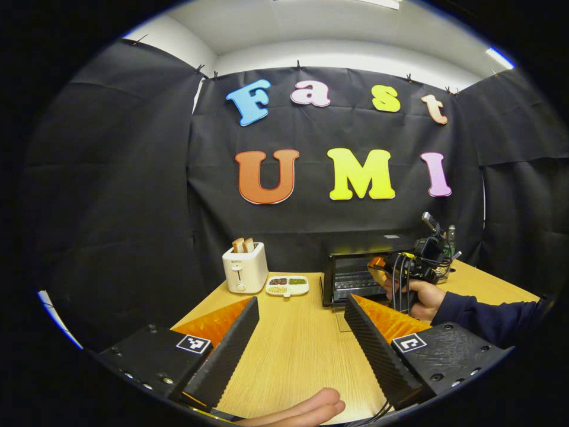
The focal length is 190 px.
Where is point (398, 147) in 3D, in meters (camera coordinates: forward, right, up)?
(0.801, 0.578, 0.394)

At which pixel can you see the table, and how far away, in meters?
(294, 344), 0.318 meters

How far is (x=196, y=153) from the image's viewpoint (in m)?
0.820

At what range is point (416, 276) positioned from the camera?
273mm

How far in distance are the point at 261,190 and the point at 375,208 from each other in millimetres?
547

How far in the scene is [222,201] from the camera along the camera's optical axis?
2.825ft

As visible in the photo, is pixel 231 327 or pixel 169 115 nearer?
pixel 231 327

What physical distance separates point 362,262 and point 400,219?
468mm

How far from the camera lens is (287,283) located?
0.623m

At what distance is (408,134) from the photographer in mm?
791

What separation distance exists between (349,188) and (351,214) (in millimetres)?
142

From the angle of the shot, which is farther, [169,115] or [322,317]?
[169,115]

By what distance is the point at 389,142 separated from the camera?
31.67 inches

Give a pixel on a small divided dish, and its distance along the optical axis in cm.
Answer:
[287, 285], 60.3 cm

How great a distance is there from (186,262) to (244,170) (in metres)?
0.563

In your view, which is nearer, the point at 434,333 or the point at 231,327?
the point at 434,333

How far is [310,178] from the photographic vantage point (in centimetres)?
84.8

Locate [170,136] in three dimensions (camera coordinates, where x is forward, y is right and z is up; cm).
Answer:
(67.9, -52.8, 39.6)

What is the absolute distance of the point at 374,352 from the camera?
2.65 inches
